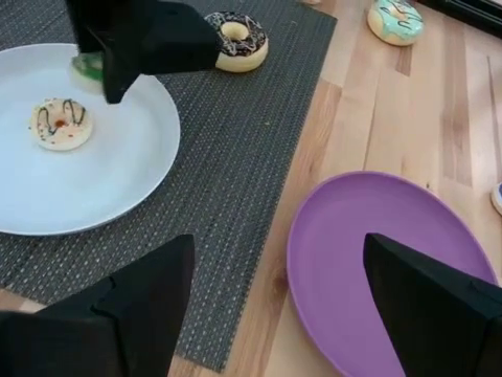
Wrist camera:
(1) In the photo, do the fingertips sit to the right or to the left of the white plate near (22, 189)?
Solution: right
(2) Does the small cream donut near (62, 124) fall inside a 10cm radius around the gripper's fingertips? Reply YES or NO.
Solution: NO
(3) As seen in the frame, should the small cream donut near (62, 124) be carried up or down to reach the white plate near (22, 189)?
Solution: down
